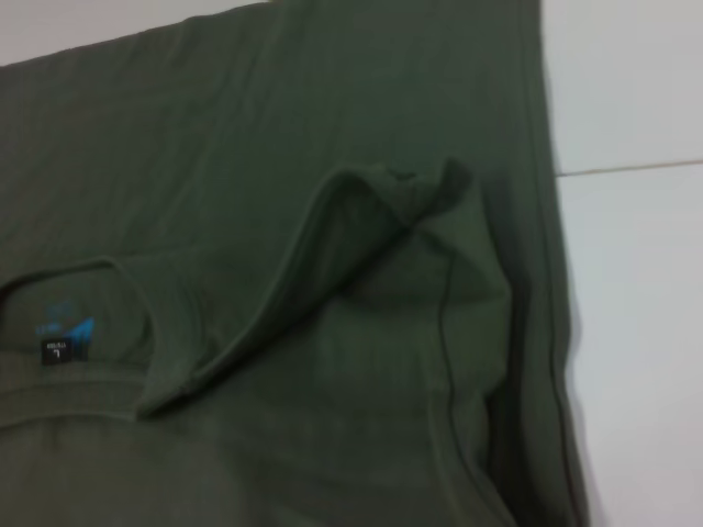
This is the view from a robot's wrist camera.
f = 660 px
Operator: From where this photo was taken, how far away is the point at pixel x=63, y=335 (cm)? Answer in a sentence.
Robot: That's 36.8 cm.
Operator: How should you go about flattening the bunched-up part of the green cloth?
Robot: Pinch the raised fold, lift gently and lay it out flat.
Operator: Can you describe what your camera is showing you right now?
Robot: I see a dark green garment, probably a shirt, spread over a smooth white surface. Part of it is folded and bunched up in the middle, and its neckline is at the left, with a small black size tag and a blue print inside. The image is a bit blurry.
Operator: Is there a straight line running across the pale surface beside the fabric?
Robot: Yes, there is.
Operator: closest to cam between pixel x=548, y=271 and the shirt at pixel x=275, y=166? Answer in a sentence.
Robot: Pixel x=548, y=271 is closer to the camera.
